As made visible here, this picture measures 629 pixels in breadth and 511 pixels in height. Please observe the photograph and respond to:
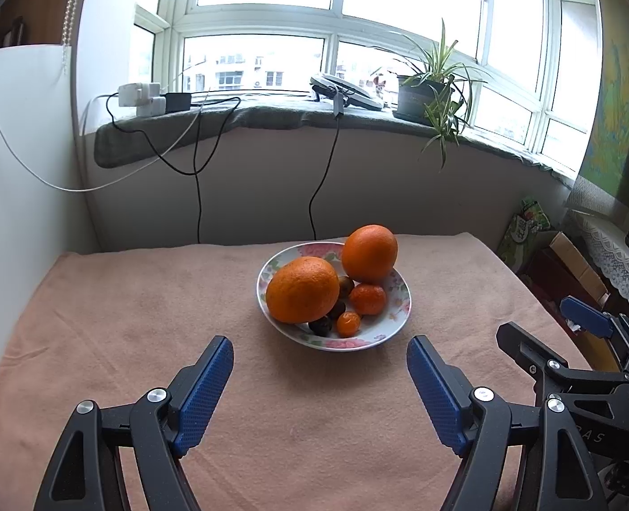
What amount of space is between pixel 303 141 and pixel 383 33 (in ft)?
3.292

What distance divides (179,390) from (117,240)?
1.918ft

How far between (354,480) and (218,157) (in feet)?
1.663

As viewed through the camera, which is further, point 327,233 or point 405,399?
point 327,233

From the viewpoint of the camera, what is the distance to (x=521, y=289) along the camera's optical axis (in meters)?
0.379

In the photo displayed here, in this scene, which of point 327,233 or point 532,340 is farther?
point 327,233

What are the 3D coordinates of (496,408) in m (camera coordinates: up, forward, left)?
(-0.046, 0.059, -0.055)

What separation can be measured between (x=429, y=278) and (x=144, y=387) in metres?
0.395

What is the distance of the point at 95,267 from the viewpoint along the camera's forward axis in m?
0.330

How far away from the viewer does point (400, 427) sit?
7.82 inches

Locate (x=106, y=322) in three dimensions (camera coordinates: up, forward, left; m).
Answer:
(-0.078, 0.258, 0.255)

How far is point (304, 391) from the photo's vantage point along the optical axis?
0.753 feet

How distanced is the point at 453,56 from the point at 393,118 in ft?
3.573

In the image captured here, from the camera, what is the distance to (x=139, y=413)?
0.192 ft

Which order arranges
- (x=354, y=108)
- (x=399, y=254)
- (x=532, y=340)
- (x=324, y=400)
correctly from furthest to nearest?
(x=354, y=108) > (x=399, y=254) > (x=324, y=400) > (x=532, y=340)

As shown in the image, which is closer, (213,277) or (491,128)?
(213,277)

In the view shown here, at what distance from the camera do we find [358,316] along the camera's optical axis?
0.944 feet

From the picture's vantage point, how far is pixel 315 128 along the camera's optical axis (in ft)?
1.558

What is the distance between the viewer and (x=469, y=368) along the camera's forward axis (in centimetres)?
25.1

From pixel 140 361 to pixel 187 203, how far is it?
34.0 centimetres

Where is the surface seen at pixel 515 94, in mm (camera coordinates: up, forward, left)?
(1090, 1218, -1322)

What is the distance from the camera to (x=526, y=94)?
1215mm

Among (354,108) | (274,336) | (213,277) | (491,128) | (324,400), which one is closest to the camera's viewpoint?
(324,400)
